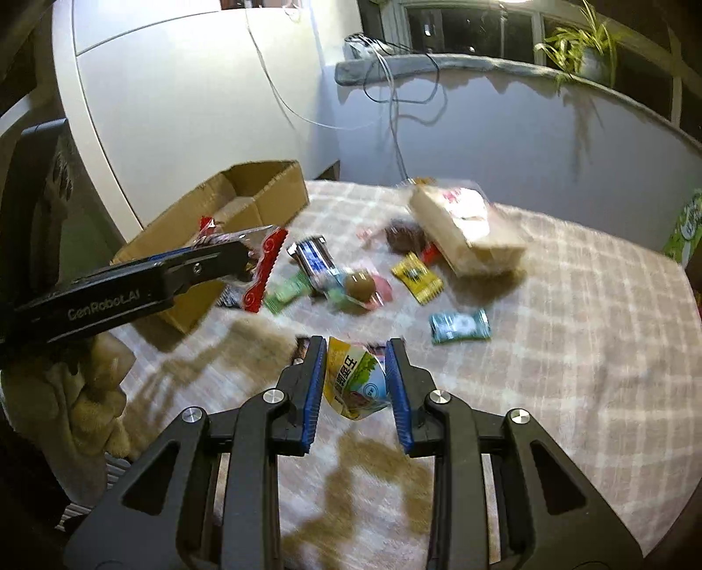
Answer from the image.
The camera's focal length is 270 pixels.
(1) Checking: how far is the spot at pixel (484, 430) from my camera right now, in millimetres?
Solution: 63
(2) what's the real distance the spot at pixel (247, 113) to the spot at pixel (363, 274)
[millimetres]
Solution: 490
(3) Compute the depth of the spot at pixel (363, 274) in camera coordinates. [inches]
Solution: 9.1
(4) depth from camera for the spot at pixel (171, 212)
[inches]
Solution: 13.2
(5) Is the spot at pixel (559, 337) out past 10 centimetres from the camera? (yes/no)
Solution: Yes.
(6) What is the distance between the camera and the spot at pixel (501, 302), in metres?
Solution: 0.209
